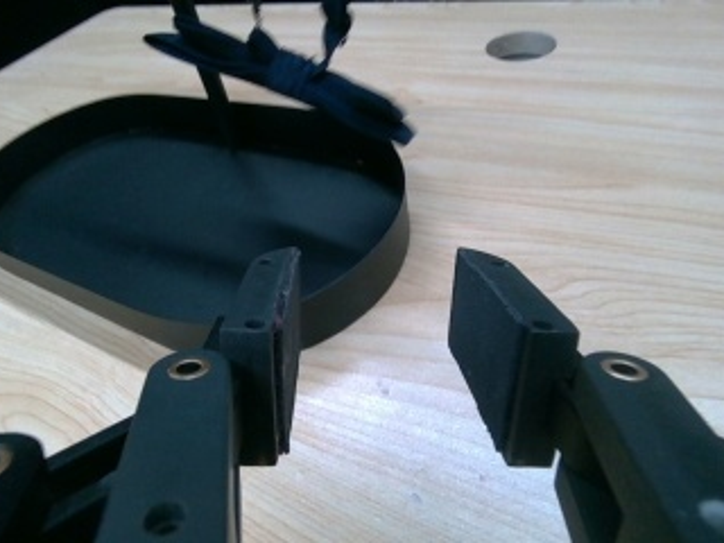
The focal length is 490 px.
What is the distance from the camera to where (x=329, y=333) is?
209 mm

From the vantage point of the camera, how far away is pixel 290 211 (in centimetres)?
27.1

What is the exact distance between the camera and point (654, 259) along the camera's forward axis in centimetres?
21.6

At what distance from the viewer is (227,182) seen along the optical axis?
300 mm

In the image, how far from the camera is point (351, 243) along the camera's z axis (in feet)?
0.811

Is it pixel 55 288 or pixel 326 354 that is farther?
pixel 55 288

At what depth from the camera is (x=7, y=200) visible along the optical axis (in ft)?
1.083

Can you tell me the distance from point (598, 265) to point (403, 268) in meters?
0.084

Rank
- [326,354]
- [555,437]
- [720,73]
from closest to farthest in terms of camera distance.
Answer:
[555,437]
[326,354]
[720,73]

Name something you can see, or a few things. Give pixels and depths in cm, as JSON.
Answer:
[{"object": "tray wall", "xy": [356, 286], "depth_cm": 20.0}]

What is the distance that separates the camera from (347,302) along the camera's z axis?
20.2 cm

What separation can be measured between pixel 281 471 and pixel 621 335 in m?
0.138

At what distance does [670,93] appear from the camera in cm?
29.7

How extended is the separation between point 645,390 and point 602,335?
0.460 ft

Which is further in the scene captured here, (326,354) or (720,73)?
(720,73)

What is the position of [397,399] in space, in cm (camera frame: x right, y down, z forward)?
(1.3, 4.9, 18.8)

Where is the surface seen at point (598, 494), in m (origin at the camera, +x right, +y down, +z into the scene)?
(0.031, 0.029, 0.066)

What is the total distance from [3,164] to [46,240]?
8.7 cm
